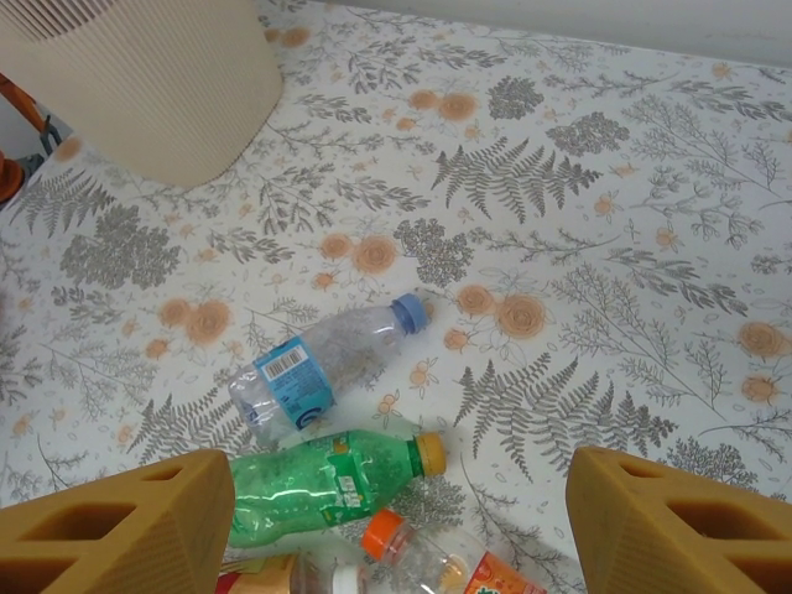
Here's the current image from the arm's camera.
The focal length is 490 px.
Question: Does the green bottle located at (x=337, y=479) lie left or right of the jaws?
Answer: Left

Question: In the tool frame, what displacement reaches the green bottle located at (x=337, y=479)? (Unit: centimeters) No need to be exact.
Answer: Left by 4 centimeters; down by 18 centimeters; forward by 17 centimeters

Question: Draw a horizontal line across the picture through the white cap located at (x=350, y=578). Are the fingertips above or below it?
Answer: Above

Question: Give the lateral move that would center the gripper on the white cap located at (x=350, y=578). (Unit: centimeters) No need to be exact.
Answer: Left by 3 centimeters

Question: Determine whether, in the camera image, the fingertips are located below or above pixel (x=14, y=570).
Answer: Above

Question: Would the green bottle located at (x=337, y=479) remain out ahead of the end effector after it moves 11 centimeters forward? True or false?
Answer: True

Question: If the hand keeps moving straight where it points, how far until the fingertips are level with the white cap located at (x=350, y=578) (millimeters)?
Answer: 130 millimeters

